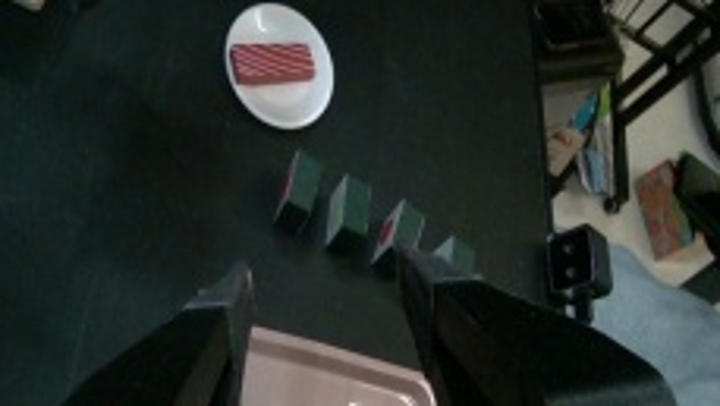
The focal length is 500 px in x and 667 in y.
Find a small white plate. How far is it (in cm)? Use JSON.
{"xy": [303, 105], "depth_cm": 41.9}
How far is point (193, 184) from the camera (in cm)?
37.4
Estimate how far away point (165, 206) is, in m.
0.363
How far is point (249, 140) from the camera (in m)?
0.399
